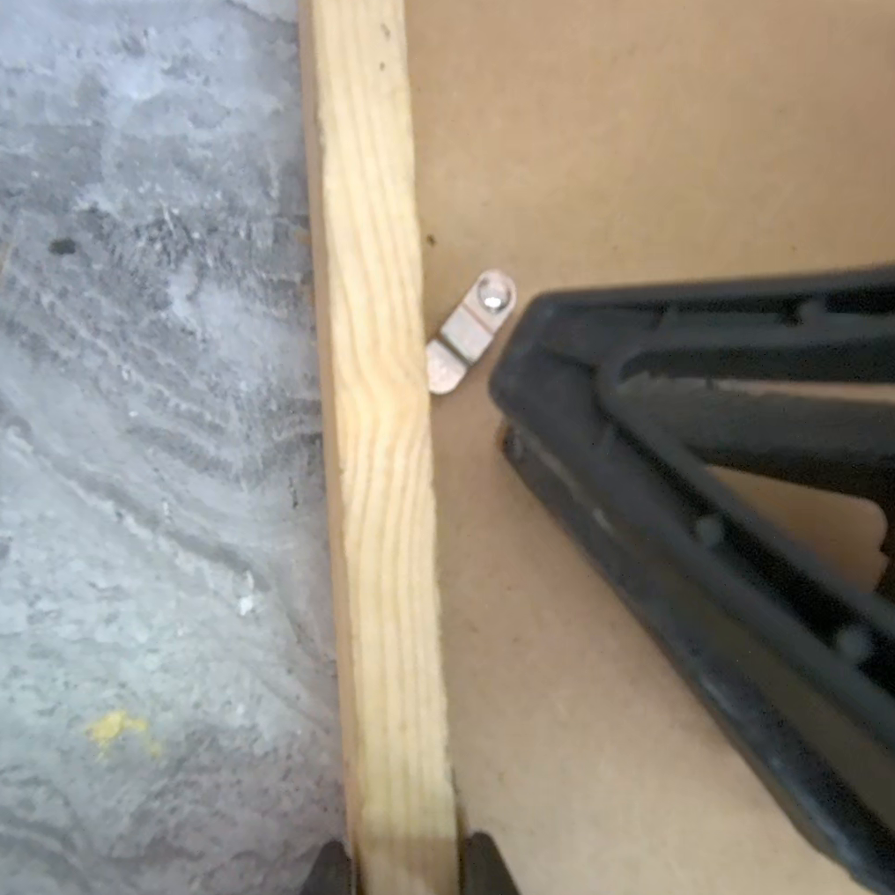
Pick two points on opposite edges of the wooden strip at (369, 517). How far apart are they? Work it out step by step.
True span ≈ 1.5 cm
Edges: (329, 520), (435, 513)
Apparent span = √((435 − 329)² + (520 − 513)²) = 106 px
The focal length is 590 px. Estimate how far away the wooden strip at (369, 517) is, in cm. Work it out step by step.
Distance from the camera = focal length × true span ÷ apparent span = 590 × 1.5 ÷ 106 = 8.3 cm
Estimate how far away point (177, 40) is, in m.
0.101
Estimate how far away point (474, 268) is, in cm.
10.6
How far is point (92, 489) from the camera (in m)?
0.097
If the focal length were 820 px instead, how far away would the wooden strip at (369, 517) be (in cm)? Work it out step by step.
Distance from the camera = focal length × true span ÷ apparent span = 820 × 1.5 ÷ 106 = 11.6 cm
